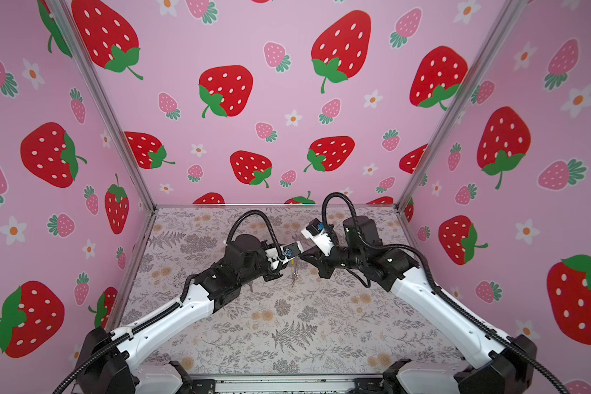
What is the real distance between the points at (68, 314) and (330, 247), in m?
0.747
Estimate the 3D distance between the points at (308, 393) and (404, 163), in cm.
94.5
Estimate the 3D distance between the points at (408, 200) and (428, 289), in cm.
87.1
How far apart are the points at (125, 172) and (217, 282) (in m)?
0.774
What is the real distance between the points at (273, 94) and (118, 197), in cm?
68.7
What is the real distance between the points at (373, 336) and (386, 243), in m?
0.419
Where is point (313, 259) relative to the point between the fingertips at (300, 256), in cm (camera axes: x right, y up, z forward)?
3.4, -0.7, -2.0
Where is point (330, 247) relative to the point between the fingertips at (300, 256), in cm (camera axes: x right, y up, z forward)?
6.6, 3.1, -8.2
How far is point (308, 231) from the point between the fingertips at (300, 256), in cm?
11.9
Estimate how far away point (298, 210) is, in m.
1.229
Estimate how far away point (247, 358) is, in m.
0.821
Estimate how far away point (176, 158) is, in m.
1.087
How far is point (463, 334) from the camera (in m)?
0.435
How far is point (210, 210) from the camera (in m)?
1.231
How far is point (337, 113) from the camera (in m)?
0.947
